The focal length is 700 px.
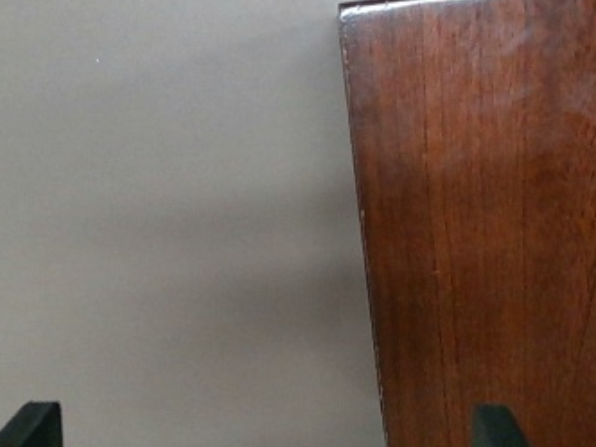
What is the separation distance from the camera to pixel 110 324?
630 millimetres

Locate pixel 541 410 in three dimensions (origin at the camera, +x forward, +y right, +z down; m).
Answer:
(0.406, 0.140, 0.106)

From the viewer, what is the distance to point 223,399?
645 mm

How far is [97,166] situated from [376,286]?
0.307 metres

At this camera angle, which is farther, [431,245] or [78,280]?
[78,280]

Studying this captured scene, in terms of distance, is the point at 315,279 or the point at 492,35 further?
the point at 315,279

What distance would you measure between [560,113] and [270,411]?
0.399 metres

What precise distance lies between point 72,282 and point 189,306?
0.105 metres

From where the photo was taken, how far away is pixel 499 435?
135 mm

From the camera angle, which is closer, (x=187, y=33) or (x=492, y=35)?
(x=492, y=35)

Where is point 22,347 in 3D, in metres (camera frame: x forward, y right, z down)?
(0.640, -0.247, 0.110)

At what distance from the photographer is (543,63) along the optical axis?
0.355m

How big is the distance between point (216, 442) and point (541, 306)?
0.372 m

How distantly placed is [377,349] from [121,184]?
29.8 centimetres

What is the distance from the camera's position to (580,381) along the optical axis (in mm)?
401

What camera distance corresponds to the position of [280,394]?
64.1 centimetres

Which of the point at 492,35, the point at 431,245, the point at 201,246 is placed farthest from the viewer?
the point at 201,246

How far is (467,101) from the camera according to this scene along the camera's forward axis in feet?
1.185

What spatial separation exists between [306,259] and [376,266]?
0.735 ft

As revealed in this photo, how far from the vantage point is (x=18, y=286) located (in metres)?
0.625

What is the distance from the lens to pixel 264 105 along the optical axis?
1.887ft

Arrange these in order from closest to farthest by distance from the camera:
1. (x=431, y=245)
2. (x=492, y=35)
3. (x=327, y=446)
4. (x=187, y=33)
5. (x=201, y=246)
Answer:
1. (x=492, y=35)
2. (x=431, y=245)
3. (x=187, y=33)
4. (x=201, y=246)
5. (x=327, y=446)

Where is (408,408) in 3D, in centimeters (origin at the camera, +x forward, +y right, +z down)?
(40.8, 6.3, 10.5)
